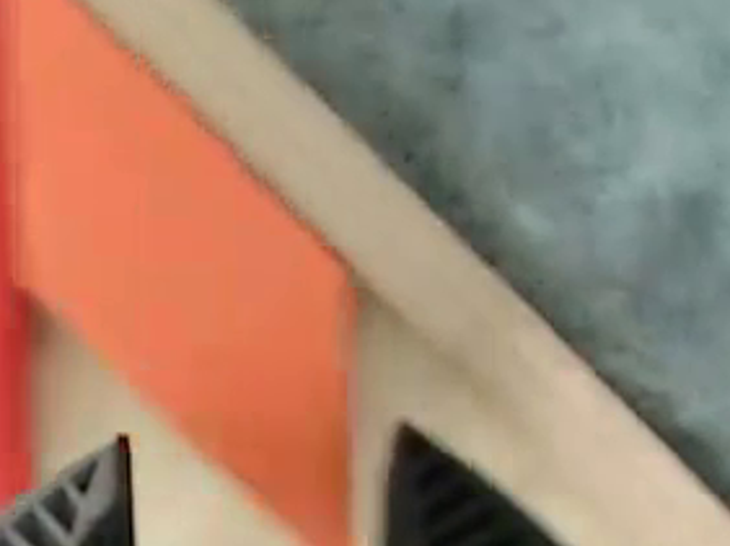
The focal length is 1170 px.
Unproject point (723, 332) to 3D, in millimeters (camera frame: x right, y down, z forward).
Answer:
(34, 6, 118)

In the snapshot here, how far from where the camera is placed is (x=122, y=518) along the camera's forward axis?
0.343ft

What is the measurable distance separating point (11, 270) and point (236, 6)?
34 millimetres

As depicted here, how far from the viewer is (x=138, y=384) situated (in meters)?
0.115

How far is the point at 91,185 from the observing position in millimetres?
111

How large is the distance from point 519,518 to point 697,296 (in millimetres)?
30

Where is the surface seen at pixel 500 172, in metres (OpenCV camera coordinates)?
(0.014, -0.010, 0.122)

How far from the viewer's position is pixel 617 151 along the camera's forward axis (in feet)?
0.390

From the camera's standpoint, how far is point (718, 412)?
0.119 metres

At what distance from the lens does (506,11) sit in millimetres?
119

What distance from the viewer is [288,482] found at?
118mm

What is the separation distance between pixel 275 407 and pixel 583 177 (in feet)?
0.125

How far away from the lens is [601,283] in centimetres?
12.1

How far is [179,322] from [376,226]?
21 millimetres

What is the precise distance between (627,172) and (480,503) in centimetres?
3.6

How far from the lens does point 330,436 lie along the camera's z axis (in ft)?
0.383

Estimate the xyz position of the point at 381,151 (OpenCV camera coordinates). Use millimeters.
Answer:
(2, -12, 122)
